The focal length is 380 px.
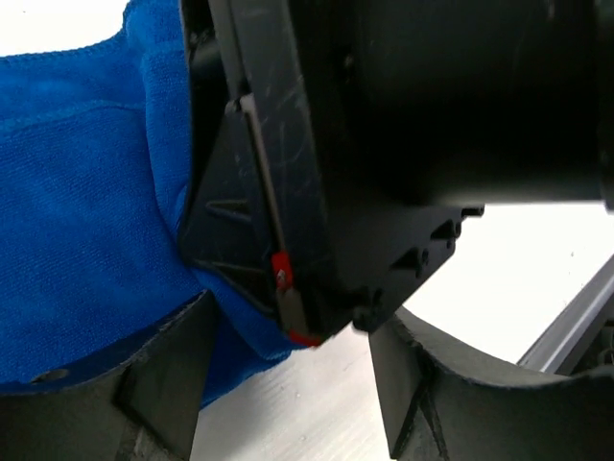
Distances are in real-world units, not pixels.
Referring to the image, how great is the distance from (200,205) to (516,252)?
0.27 metres

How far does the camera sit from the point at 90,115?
153mm

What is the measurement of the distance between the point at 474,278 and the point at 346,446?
147 millimetres

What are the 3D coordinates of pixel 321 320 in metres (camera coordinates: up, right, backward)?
(-0.015, 0.002, -0.066)

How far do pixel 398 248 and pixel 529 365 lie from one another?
265 mm

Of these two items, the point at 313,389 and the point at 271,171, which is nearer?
the point at 271,171

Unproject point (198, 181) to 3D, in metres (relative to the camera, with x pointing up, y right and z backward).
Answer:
(0.016, -0.036, -0.115)

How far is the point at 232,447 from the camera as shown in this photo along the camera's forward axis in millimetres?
166

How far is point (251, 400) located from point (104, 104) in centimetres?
14.7

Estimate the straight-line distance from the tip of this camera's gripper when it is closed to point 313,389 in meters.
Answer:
0.07

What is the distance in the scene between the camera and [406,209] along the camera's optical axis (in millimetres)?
73

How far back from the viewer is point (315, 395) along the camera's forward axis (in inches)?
7.47

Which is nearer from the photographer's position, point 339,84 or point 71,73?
point 339,84

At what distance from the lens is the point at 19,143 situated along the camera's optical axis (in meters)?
0.14

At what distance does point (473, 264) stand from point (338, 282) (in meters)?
0.23

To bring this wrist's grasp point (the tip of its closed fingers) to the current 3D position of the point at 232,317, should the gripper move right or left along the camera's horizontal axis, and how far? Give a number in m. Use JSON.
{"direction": "left", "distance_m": 0.023}

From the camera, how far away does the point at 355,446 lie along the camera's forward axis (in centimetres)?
19.4

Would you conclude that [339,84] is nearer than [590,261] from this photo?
Yes

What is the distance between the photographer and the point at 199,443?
0.523 ft

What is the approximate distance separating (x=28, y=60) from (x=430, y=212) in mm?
173

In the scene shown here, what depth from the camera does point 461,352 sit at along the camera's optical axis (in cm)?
8.5

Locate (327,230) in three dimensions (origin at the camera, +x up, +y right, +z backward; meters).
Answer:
(0.000, 0.002, -0.062)

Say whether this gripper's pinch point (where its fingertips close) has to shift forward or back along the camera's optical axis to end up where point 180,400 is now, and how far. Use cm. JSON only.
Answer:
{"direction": "back", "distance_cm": 4.7}

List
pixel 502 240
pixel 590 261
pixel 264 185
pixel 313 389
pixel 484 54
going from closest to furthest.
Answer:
1. pixel 484 54
2. pixel 264 185
3. pixel 313 389
4. pixel 502 240
5. pixel 590 261

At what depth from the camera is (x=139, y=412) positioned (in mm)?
76

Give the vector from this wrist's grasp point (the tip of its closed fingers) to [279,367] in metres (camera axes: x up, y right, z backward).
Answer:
(-0.041, -0.008, -0.036)

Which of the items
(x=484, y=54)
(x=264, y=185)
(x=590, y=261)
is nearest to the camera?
(x=484, y=54)
